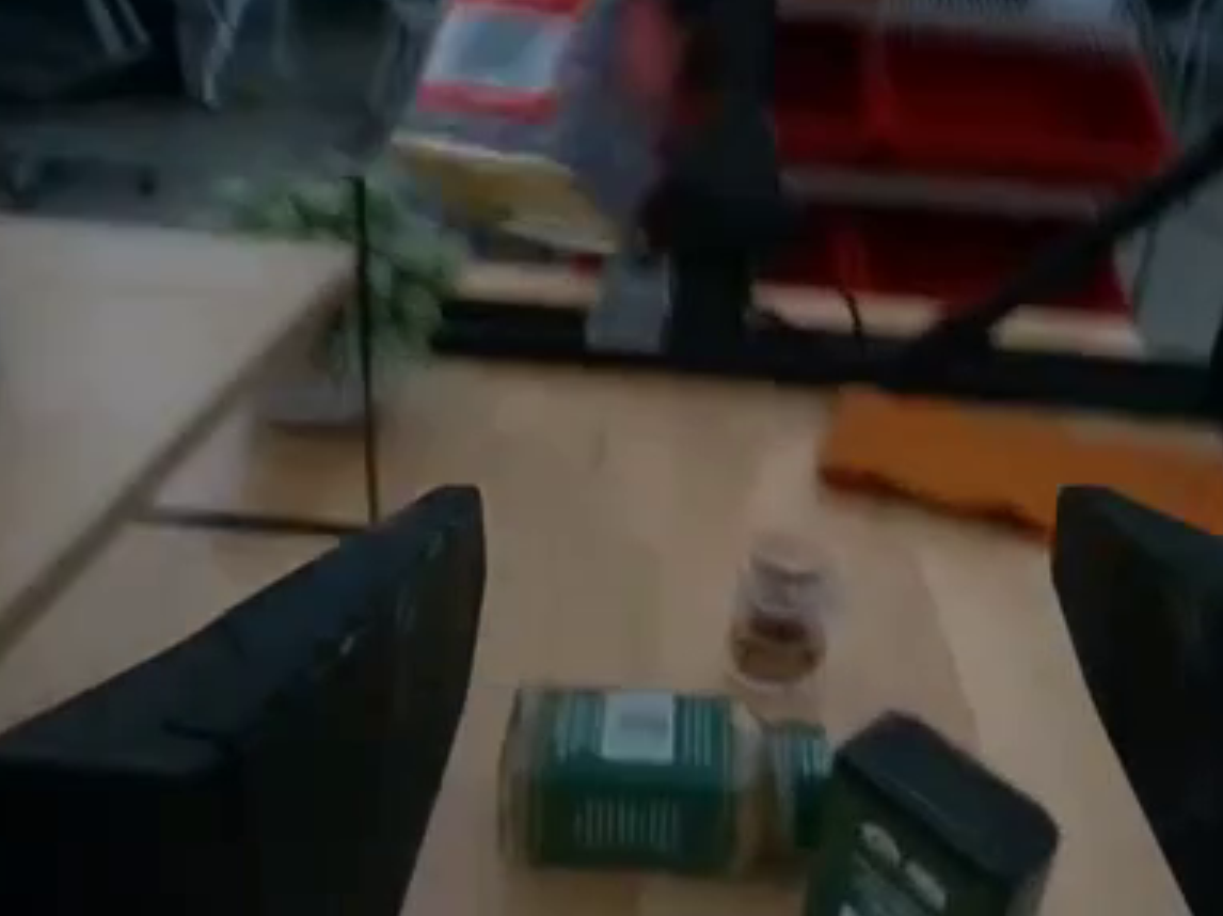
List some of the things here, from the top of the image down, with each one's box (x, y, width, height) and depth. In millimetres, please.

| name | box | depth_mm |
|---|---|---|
| red plastic bin | [871, 32, 301, 154] | 2184 |
| green potted plant | [224, 170, 240, 256] | 566 |
| red plastic bin | [768, 208, 362, 109] | 2122 |
| small glass jar | [730, 535, 102, 154] | 413 |
| green spice jar | [499, 685, 330, 189] | 327 |

